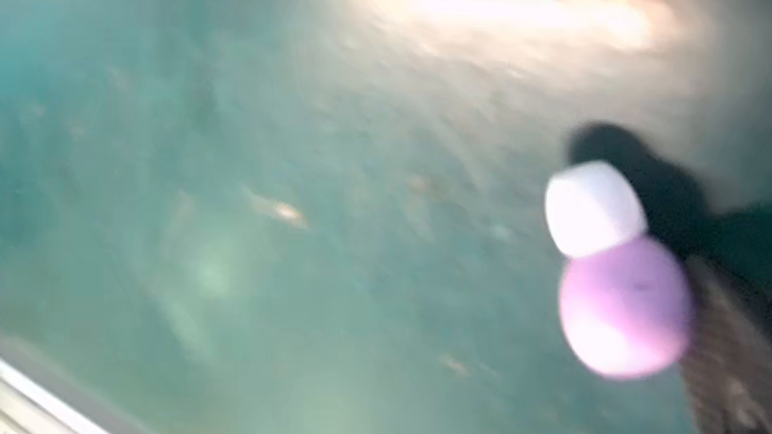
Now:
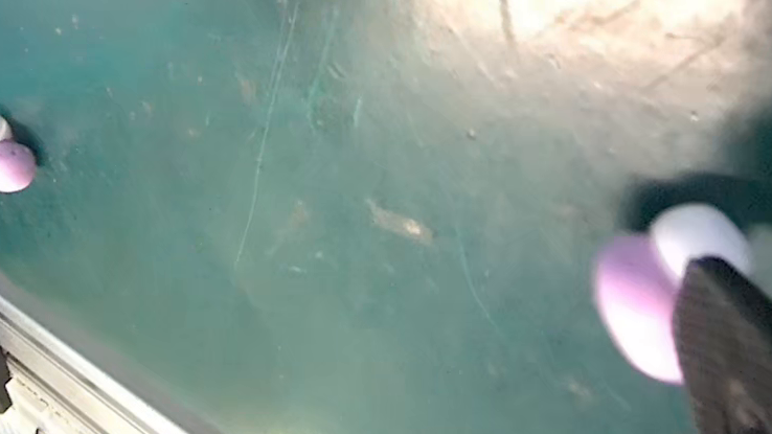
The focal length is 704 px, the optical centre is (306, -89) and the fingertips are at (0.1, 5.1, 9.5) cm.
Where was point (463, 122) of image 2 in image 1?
[313, 97]
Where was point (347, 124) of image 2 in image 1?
[212, 109]
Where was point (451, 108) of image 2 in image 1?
[301, 83]
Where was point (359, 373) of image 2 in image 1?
[262, 366]
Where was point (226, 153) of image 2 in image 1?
[112, 150]
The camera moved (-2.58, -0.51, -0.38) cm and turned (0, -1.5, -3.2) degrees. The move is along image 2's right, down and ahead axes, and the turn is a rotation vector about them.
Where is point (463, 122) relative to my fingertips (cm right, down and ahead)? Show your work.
Same point in image 1: (313, 97)
Lens distortion: small
Corrected for the turn = (313, 97) rotated by (0, 1.5, 3.2) degrees = (321, 98)
Disparity in x = 321 - 463 = -142 px
Pixels from centre = 321 - 306 = 15 px
Depth = (focal length * move right - pixels from centre * move ahead) / disparity = (704 * (-2.58) - 15 * (-0.38)) / (-142) = (-1816.32 - (-5.7)) / (-142) = -1810.62 / (-142) = 12.8 cm
Right of the camera: about 2.8 cm
Down from the camera: about 3.6 cm
Offset = (right, down, depth) - fingertips = (2.8, 3.6, 12.8) - (0.1, 5.1, 9.5) = (2.7, -1.5, 3.3) cm
Between the fingers? no
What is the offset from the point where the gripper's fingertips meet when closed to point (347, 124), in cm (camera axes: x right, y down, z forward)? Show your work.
Same point in image 1: (212, 109)
Lens distortion: small
Corrected for the turn = (212, 109) rotated by (0, 1.5, 3.2) degrees = (220, 103)
Disparity in x = 220 - 347 = -127 px
Pixels from centre = 220 - 306 = -86 px
Depth = (focal length * move right - pixels from centre * move ahead) / disparity = (704 * (-2.58) - (-86) * (-0.38)) / (-127) = (-1816.32 - 32.68) / (-127) = -1849 / (-127) = 14.6 cm
Right of the camera: about 0.9 cm
Down from the camera: about 4.1 cm
Offset = (right, down, depth) - fingertips = (0.9, 4.1, 14.6) - (0.1, 5.1, 9.5) = (0.8, -1.0, 5.1) cm
Between the fingers? no
